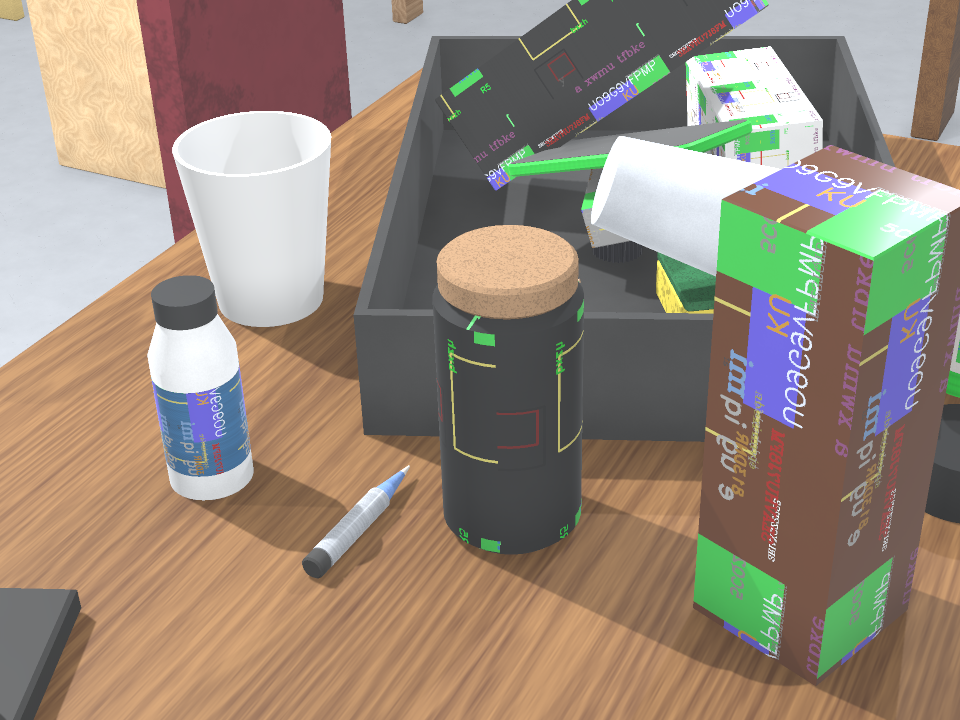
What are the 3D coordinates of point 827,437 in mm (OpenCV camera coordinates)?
(132, 30, 555)

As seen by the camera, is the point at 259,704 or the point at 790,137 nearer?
the point at 259,704

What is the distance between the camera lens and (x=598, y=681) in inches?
24.55

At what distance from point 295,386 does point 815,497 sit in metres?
0.35

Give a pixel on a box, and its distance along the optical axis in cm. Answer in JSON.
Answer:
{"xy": [824, 403], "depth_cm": 54.9}

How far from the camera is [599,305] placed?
2.895 feet

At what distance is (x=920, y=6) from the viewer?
144.51 inches

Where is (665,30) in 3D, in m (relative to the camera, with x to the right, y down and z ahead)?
(0.115, -0.204, 0.901)

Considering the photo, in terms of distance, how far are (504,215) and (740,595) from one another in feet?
1.38

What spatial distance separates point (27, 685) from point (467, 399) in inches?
8.74

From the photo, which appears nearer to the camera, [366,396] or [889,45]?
[366,396]

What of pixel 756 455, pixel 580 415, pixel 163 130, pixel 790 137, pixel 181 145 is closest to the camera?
pixel 756 455

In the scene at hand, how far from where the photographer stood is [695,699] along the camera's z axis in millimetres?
613

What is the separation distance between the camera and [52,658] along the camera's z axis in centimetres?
63.2

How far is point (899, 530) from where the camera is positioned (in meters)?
0.61

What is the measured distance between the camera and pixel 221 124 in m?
0.88

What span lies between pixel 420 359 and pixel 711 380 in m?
0.20

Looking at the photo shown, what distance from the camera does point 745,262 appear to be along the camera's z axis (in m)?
0.55
